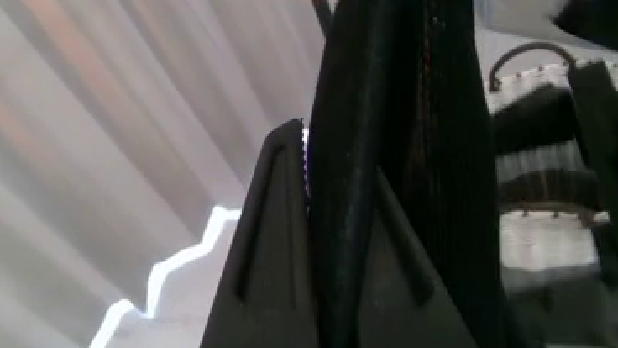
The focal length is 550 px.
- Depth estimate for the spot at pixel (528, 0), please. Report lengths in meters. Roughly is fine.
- 1.71 m
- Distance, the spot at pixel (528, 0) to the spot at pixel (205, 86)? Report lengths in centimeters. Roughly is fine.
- 105 cm
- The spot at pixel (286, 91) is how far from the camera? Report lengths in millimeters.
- 1517 mm
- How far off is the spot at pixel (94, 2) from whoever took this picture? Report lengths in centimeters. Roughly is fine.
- 107 cm
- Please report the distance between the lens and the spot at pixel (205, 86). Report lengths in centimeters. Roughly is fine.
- 133 cm
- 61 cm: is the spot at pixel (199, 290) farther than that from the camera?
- Yes
